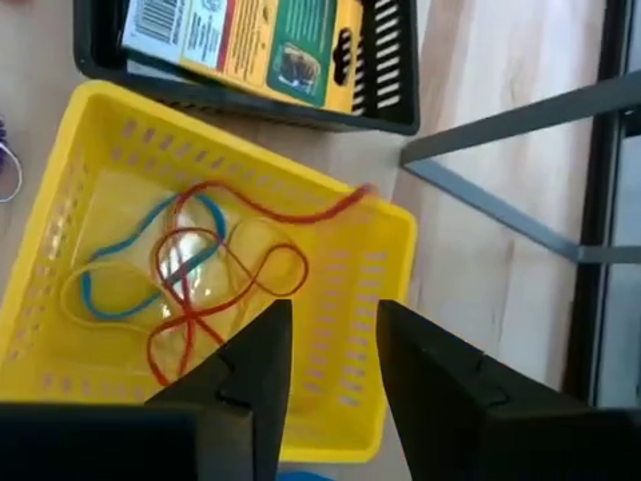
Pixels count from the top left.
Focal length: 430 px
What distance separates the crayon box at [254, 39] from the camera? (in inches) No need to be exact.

8

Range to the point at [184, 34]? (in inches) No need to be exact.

7

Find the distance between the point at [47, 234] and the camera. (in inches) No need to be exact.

5

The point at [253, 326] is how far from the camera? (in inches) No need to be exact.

3

